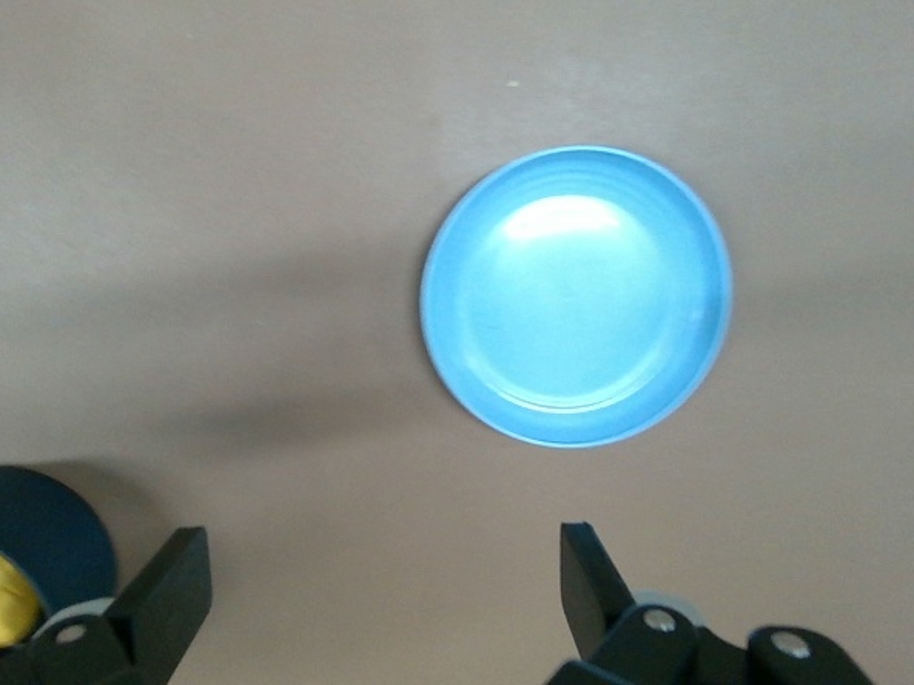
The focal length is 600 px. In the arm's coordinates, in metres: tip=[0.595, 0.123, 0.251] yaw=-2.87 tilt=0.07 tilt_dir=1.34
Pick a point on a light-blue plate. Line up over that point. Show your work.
Light-blue plate: pixel (577, 287)
Going straight down, the gripper lands at: (418, 337)
Offset right in the picture ≈ 0.107 m
Offset up in the picture ≈ 0.034 m
Picture right, in the arm's axes = (cos(yaw), sin(yaw)) = (cos(-2.87), sin(-2.87)) = (-0.963, -0.268)
Picture up, in the arm's axes = (-sin(yaw), cos(yaw)) = (0.268, -0.963)
Move = offset right * picture right + offset up * picture up = 0.107 * (-0.963, -0.268) + 0.034 * (0.268, -0.963) = (-0.094, -0.061) m
New position = tip + move = (0.595, 0.123) + (-0.094, -0.061) = (0.501, 0.062) m
Distance to move = sqrt((-0.094)^2 + (-0.061)^2) = 0.112 m
Lined up already (within 0.02 m)? 0.112 >= 0.02, so no
